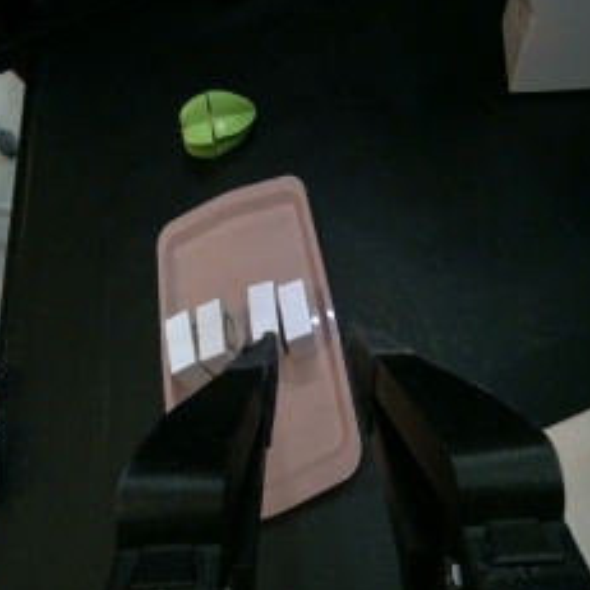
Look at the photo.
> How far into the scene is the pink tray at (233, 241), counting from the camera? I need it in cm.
34.6 centimetres
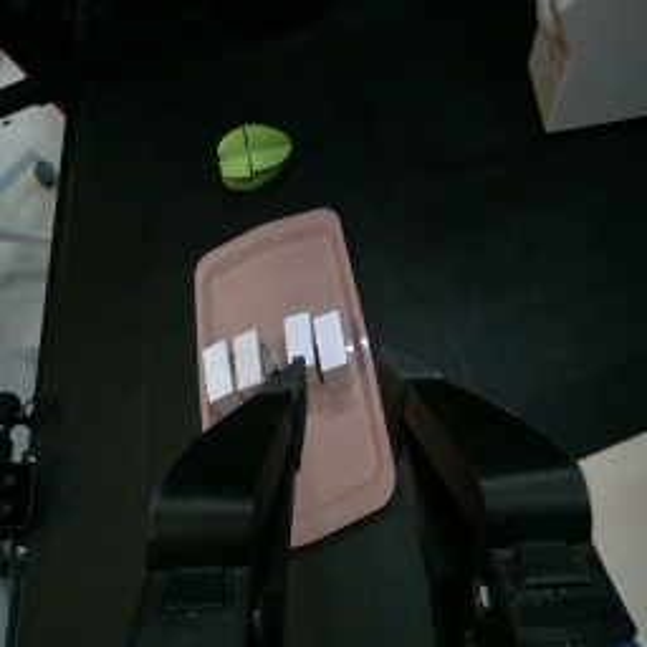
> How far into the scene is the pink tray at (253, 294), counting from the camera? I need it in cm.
34.4 centimetres
